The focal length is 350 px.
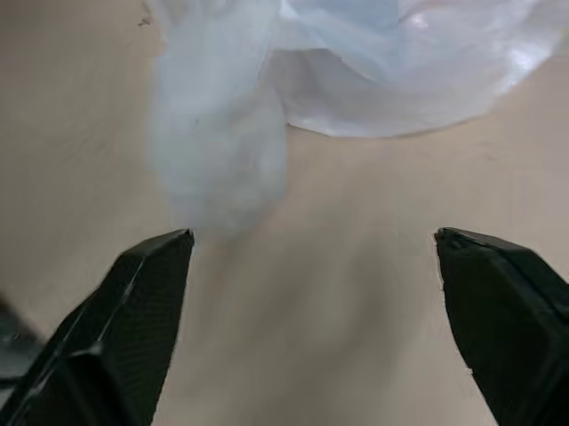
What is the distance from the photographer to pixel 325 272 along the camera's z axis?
15.2 centimetres

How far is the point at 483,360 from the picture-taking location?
7.4 cm

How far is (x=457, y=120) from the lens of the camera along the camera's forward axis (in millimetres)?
203

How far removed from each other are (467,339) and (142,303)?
0.237ft

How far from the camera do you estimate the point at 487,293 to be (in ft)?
0.24

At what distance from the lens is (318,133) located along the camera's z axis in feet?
0.63

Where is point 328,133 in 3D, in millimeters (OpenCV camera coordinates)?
(27, -44, 193)

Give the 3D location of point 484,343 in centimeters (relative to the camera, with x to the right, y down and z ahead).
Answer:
(4.3, 2.8, 7.4)

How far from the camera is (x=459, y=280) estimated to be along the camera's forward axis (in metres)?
0.09

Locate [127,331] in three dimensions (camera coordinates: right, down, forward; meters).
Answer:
(-0.027, 0.021, 0.062)

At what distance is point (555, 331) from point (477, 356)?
0.02 meters

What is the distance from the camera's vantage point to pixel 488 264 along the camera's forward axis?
0.07m

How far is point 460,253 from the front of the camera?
8.5 centimetres

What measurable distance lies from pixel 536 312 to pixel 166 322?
0.07 metres

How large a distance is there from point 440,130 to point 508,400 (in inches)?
6.54

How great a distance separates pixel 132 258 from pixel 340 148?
14.4cm

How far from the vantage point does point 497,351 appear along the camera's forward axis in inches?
2.72
